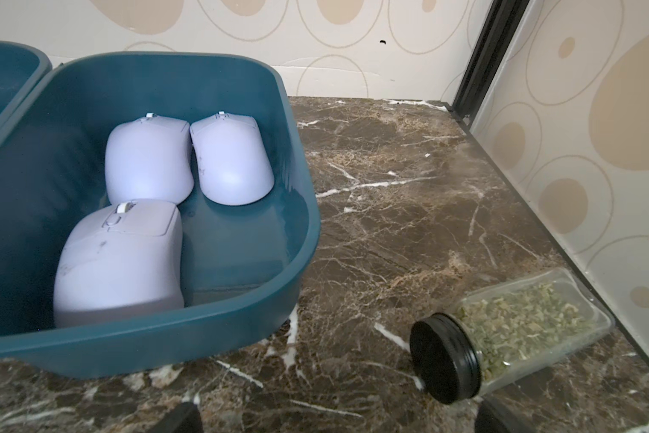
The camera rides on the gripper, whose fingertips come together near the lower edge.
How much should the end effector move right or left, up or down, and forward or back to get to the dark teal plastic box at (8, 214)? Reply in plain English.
0.169 m to the left, 0.038 m up and 0.075 m forward to reach the dark teal plastic box at (8, 214).
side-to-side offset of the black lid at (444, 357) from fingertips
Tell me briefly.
Looks like 0.051 m to the right.
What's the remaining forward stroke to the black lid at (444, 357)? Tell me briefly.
0.044 m in the pointing direction.
